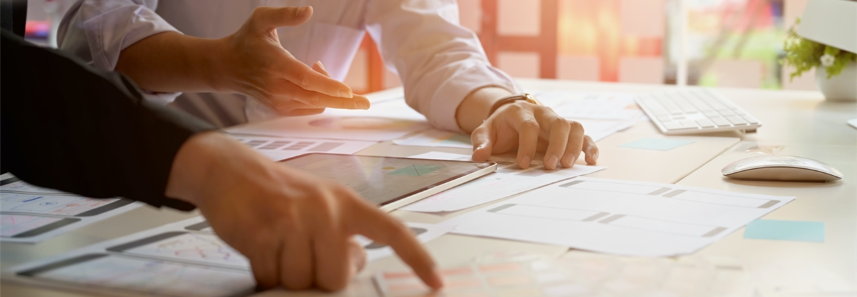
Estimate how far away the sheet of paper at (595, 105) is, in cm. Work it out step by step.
Endpoints: (533, 93), (643, 116)
Actual size ≈ 25.6 cm
Size in the image = √((643 - 533)² + (116 - 93)²) = 112 px
Focal length ≈ 690 px
Distance = focal length · actual size / size in the image = 690 · 25.6 / 112 = 157.7 cm
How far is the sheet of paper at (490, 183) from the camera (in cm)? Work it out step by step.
Endpoints: (402, 208), (604, 167)
Actual size ≈ 24.3 cm
Size in the image = √((604 - 402)² + (208 - 167)²) = 206 px
Distance = focal length · actual size / size in the image = 690 · 24.3 / 206 = 81.4 cm
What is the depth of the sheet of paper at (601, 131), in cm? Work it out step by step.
Endpoints: (577, 121), (635, 121)
Actual size ≈ 10.6 cm
Size in the image = 635 - 577 = 58 px
Distance = focal length · actual size / size in the image = 690 · 10.6 / 58 = 126.1 cm
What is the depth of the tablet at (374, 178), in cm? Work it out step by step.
Endpoints: (281, 160), (493, 171)
Actual size ≈ 26.4 cm
Size in the image = √((493 - 281)² + (171 - 160)²) = 212 px
Distance = focal length · actual size / size in the image = 690 · 26.4 / 212 = 85.9 cm
